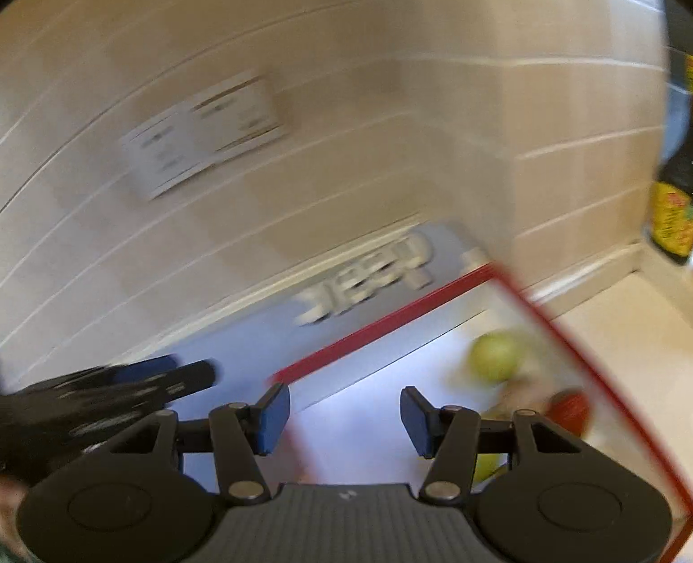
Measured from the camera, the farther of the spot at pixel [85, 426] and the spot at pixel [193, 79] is the spot at pixel [193, 79].
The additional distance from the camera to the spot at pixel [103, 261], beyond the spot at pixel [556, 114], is 5.8 inches.
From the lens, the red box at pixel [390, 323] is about 10.4 inches away.
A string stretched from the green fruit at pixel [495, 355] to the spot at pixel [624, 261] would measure 10.1 inches.
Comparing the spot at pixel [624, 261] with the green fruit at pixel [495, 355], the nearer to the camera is the green fruit at pixel [495, 355].
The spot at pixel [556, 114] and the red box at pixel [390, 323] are 8.5 inches apart.
